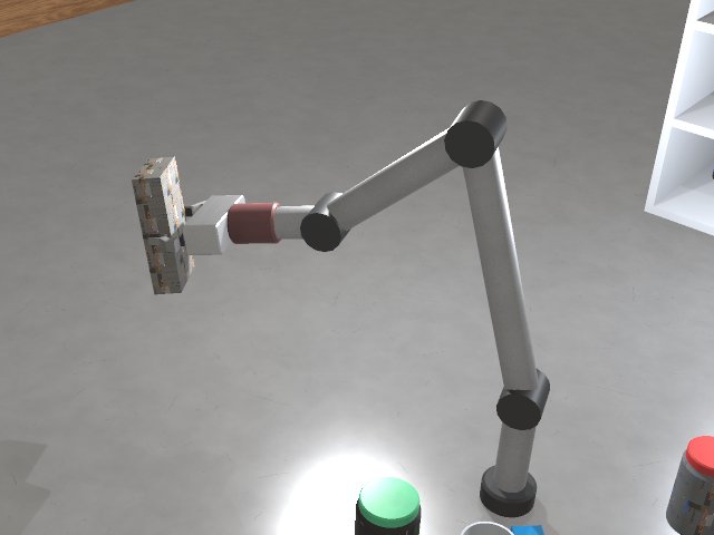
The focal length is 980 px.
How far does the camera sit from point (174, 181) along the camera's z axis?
1.356 metres

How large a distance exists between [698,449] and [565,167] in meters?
1.102

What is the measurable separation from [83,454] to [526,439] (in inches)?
25.16

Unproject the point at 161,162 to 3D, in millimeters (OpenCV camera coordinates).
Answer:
(-270, -146, 1349)

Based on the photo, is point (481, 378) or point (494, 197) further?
point (481, 378)

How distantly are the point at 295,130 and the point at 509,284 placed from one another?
4.328 feet

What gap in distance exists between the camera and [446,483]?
1415 mm

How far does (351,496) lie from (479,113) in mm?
584

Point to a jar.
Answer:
(704, 486)

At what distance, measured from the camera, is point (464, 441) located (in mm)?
1491

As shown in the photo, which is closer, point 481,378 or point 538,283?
point 481,378

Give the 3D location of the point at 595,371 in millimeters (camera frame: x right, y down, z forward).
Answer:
(396, 173, 1651)

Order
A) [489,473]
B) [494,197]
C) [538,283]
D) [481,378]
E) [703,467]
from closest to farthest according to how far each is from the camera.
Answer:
[494,197]
[703,467]
[489,473]
[481,378]
[538,283]

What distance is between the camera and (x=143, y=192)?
4.244 feet

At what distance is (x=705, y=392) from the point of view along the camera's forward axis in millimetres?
1616

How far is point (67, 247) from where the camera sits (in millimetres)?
1916

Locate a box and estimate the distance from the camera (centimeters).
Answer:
[162,220], 130.9 centimeters

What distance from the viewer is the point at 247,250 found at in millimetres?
1935

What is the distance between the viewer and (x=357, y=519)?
3.923 feet
